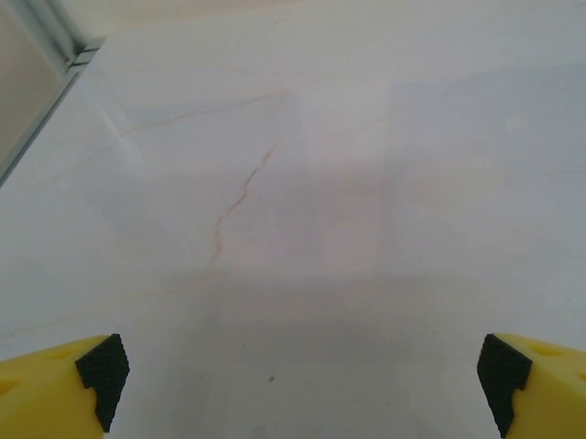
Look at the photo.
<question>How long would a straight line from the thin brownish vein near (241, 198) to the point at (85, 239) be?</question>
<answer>About 9.9 cm.</answer>
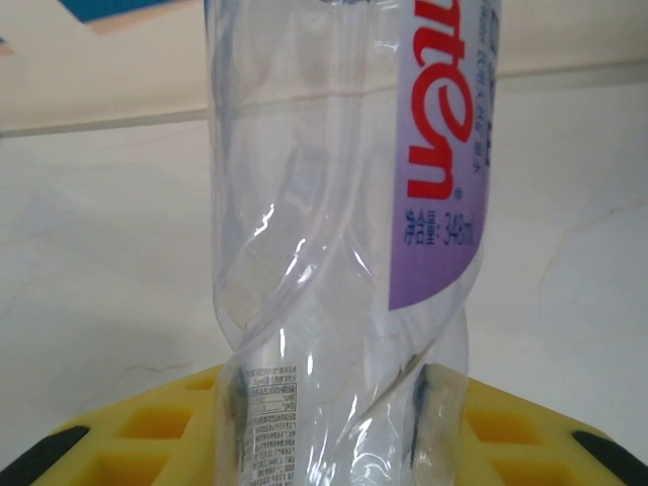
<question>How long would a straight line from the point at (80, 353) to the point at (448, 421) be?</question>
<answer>About 44.8 cm.</answer>
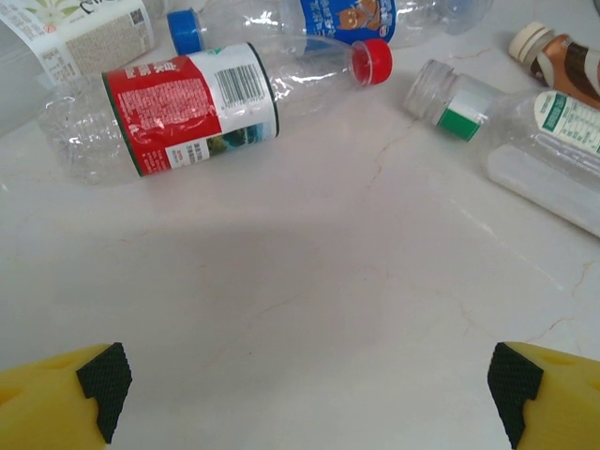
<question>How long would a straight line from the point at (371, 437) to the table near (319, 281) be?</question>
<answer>About 8.9 cm.</answer>
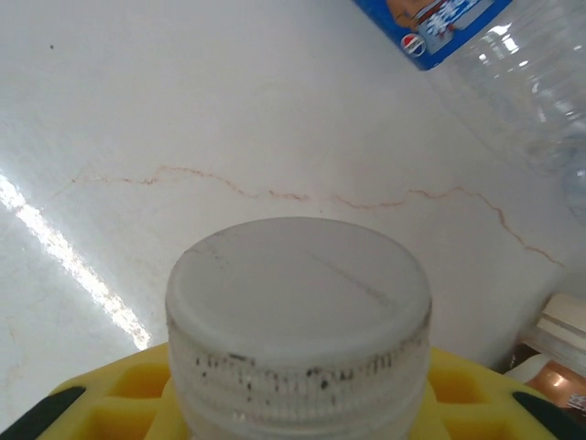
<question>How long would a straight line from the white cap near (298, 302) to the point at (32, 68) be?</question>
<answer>About 14.5 cm.</answer>
